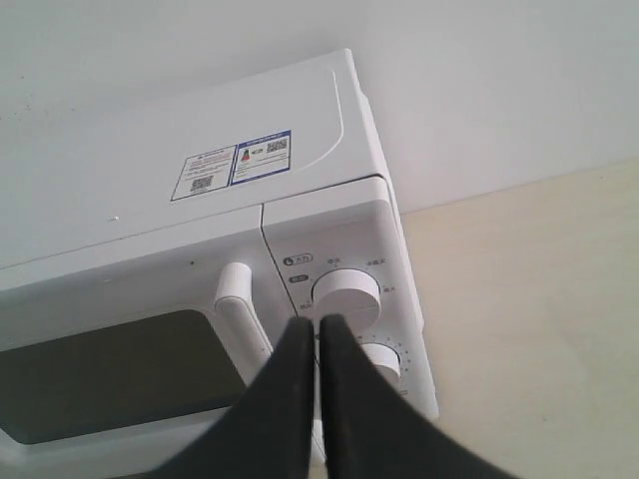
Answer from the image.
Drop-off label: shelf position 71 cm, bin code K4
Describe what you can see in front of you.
A white, boxy appliance that looks like a microwave or small oven sits on a pale beige surface against a plain light wall. It has a dark window, a vertical handle and two round knobs on its front, and printed stickers on top. The dark shape of a gripper shows at the bottom of the view.
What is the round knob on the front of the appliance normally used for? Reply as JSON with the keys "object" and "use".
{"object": "round knob", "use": "turning to adjust the appliance's settings"}
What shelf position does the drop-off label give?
The label gives a shelf position of 71 cm.
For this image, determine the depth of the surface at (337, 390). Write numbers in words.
eight centimetres
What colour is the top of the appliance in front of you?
The top of the appliance is white.
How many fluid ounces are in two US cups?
Two US cups hold 16 US fluid ounces.
